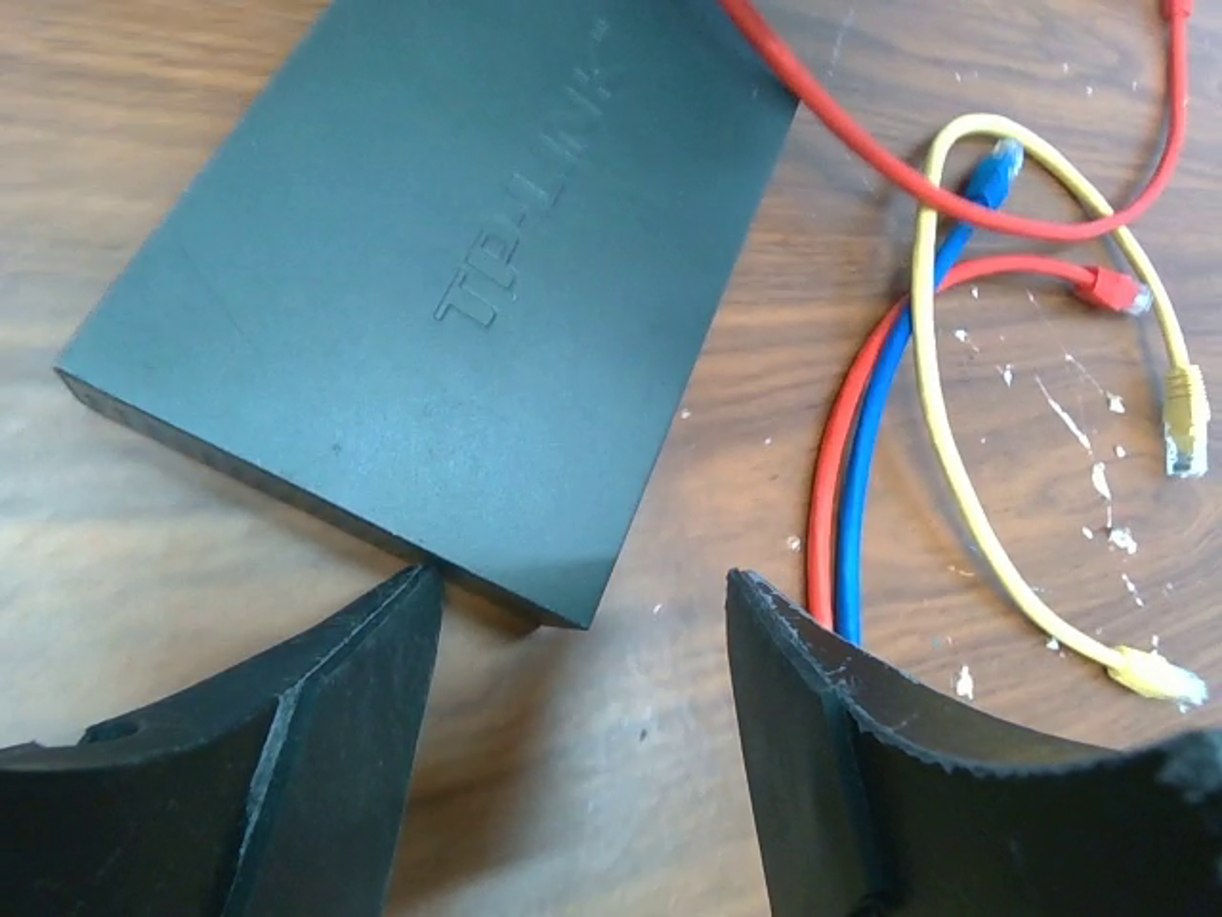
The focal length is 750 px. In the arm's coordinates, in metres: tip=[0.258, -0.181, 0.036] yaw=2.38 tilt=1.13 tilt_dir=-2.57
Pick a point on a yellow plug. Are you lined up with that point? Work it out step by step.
Yellow plug: at (1186, 405)
Going straight down, the gripper lands at: (582, 587)
Offset right in the picture ≈ 0.264 m
Offset up in the picture ≈ 0.081 m
Picture right, in the arm's axes = (cos(yaw), sin(yaw)) = (cos(2.38), sin(2.38)) = (-0.724, 0.690)
Picture up, in the arm's axes = (-sin(yaw), cos(yaw)) = (-0.690, -0.724)
Move = offset right × picture right + offset up × picture up = 0.264 × (-0.724, 0.690) + 0.081 × (-0.690, -0.724) = (-0.247, 0.124) m
New position = tip + move = (0.258, -0.181) + (-0.247, 0.124) = (0.011, -0.057) m
Distance to move = √((-0.247)² + 0.124²) = 0.276 m
Lined up (within 0.02 m)? 0.276 ≥ 0.02, so no
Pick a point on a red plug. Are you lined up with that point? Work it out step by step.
Red plug: at (1114, 291)
Going straight down, the gripper lands at: (582, 587)
Offset right in the picture ≈ 0.227 m
Offset up in the picture ≈ 0.121 m
Picture right, in the arm's axes = (cos(yaw), sin(yaw)) = (cos(2.38), sin(2.38)) = (-0.724, 0.690)
Picture up, in the arm's axes = (-sin(yaw), cos(yaw)) = (-0.690, -0.724)
Move = offset right × picture right + offset up × picture up = 0.227 × (-0.724, 0.690) + 0.121 × (-0.690, -0.724) = (-0.248, 0.069) m
New position = tip + move = (0.258, -0.181) + (-0.248, 0.069) = (0.010, -0.112) m
Distance to move = √((-0.248)² + 0.069²) = 0.257 m
Lined up (within 0.02 m)? 0.257 ≥ 0.02, so no
